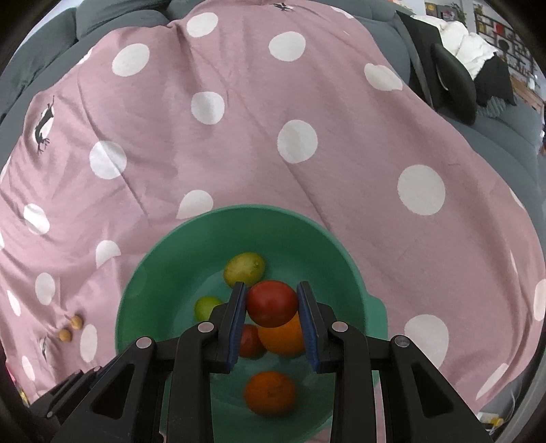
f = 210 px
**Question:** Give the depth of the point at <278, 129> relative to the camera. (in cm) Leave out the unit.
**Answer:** 30.3

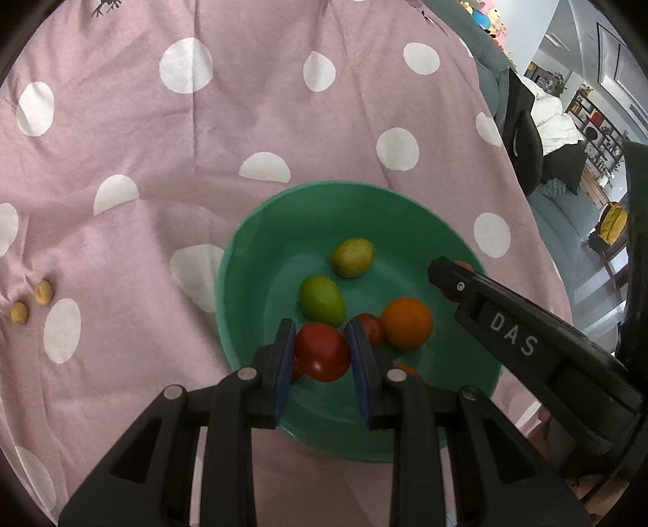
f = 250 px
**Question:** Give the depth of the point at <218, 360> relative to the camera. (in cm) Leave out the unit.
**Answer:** 14.1

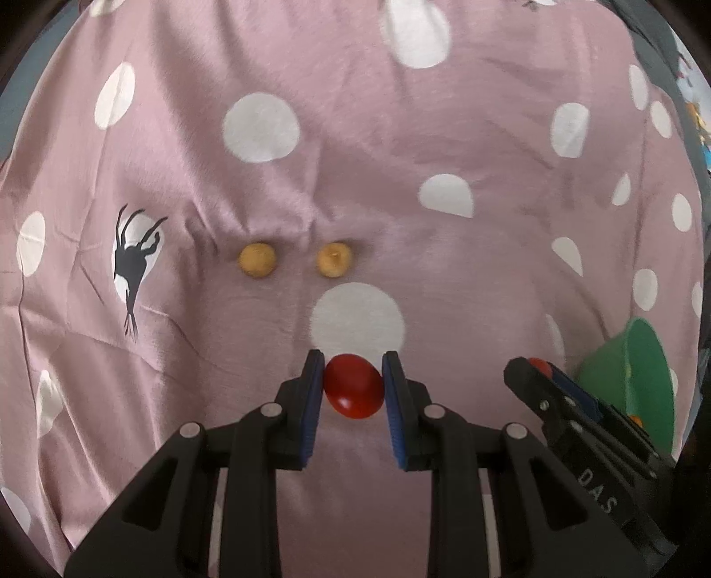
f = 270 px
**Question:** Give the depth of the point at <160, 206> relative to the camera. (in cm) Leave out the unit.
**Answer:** 17.2

